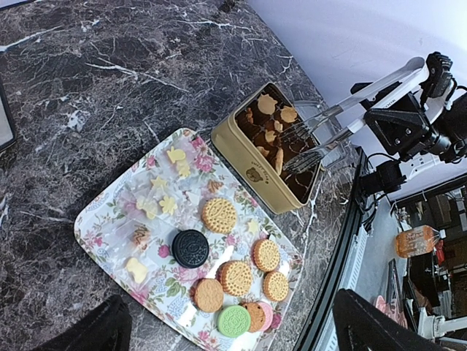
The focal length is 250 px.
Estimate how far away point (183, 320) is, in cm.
25.2
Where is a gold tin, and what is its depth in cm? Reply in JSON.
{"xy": [230, 142], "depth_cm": 36.2}
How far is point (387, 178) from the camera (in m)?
0.607
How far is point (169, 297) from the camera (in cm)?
25.4
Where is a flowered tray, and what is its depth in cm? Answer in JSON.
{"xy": [106, 224], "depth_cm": 23.9}
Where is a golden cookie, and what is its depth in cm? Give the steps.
Position in the image: (220, 213)
Edge pixels: (203, 207), (235, 223)
Span in pixels = sqrt((235 - 203)**2 + (223 - 207)**2) = 36 px
True span ~ 4.8 cm
Distance from the camera = focal length * true span / span in pixels = 250 * 4.8 / 36 = 33.3 cm
